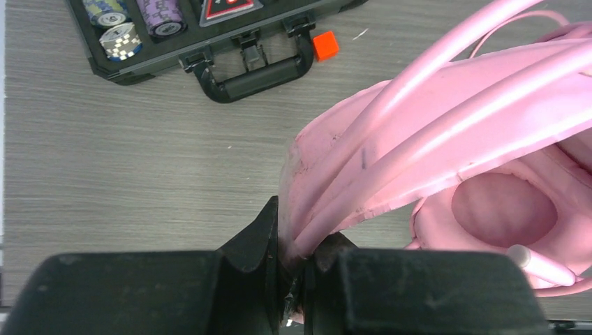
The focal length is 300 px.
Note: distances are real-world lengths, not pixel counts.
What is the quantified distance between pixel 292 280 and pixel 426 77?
2.95 inches

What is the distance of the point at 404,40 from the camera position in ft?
1.281

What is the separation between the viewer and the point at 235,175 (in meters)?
0.385

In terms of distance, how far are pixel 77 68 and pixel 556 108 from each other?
1.479 ft

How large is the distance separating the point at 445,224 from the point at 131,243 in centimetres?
36.5

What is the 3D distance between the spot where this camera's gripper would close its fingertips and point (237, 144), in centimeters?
24.9

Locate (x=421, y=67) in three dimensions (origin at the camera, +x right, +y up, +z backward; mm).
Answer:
(36, 30, -87)

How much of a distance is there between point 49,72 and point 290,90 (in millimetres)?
291

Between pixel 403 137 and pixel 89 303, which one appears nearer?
pixel 89 303

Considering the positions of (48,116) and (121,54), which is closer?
(121,54)

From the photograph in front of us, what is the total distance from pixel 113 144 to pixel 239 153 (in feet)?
0.509

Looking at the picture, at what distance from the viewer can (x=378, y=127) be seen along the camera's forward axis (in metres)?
0.090

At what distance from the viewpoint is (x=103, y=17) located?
307mm

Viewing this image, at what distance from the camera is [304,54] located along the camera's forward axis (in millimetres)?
354

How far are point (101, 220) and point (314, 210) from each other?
1.249 ft

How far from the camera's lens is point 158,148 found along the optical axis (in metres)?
0.376

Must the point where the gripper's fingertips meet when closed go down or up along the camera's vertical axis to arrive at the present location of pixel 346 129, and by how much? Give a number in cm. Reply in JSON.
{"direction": "up", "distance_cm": 3.0}

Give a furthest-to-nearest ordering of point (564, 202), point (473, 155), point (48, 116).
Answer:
point (48, 116) > point (564, 202) > point (473, 155)

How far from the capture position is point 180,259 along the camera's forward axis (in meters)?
0.034

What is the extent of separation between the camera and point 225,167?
38.4 cm

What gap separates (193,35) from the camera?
0.320 m

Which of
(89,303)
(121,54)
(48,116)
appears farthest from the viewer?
(48,116)

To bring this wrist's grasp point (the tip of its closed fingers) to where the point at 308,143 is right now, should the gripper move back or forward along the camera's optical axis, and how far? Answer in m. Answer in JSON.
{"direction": "back", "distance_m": 0.049}

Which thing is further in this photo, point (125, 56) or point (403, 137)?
point (125, 56)

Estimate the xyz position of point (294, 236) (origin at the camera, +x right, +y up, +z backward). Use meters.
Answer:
(0.000, -0.021, -0.096)

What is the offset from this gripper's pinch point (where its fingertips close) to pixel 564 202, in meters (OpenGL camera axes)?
(0.140, 0.001, -0.004)

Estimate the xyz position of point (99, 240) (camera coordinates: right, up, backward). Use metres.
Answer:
(-0.248, -0.090, -0.378)
